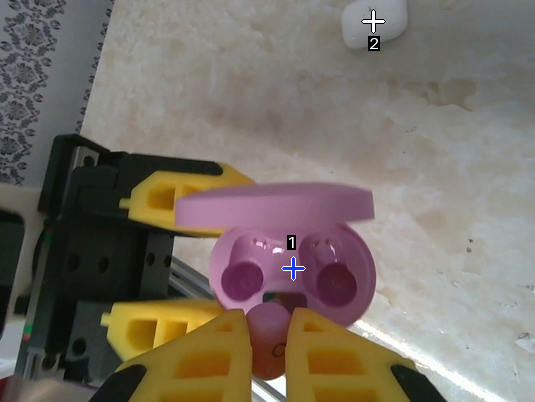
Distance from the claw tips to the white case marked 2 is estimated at 31 cm.
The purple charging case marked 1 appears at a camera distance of 11 cm.
